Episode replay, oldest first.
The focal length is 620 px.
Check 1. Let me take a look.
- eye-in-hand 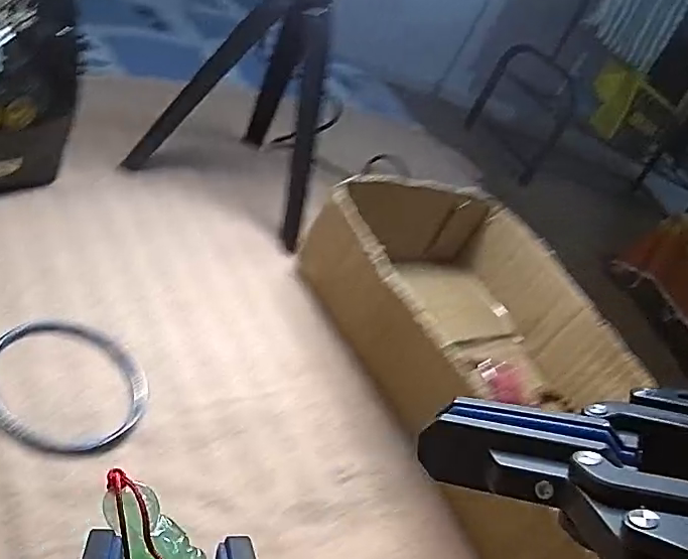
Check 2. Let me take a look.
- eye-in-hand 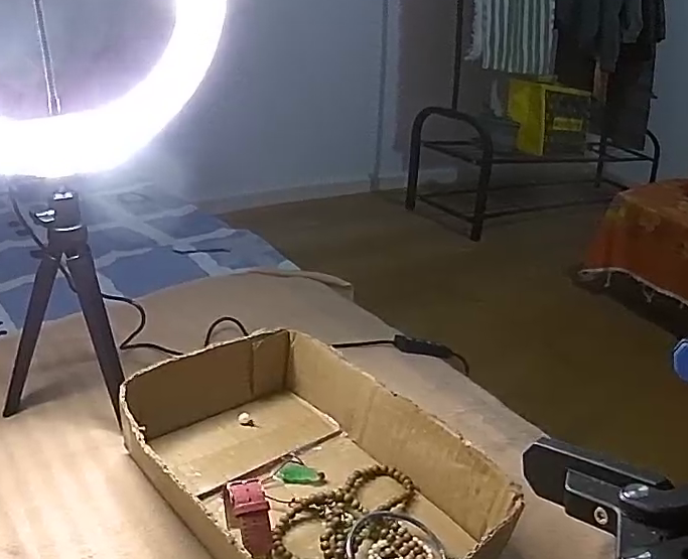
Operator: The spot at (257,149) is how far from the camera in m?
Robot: 2.087
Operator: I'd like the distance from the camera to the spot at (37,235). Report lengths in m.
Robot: 0.916
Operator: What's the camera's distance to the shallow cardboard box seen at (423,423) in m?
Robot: 0.443
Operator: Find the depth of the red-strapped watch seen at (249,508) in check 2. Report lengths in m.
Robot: 0.340
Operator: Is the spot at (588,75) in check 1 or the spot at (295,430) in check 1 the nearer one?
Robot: spot at (295,430) in check 1
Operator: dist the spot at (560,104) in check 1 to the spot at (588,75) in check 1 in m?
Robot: 0.350
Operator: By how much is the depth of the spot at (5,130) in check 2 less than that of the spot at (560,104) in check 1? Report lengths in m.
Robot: 1.531
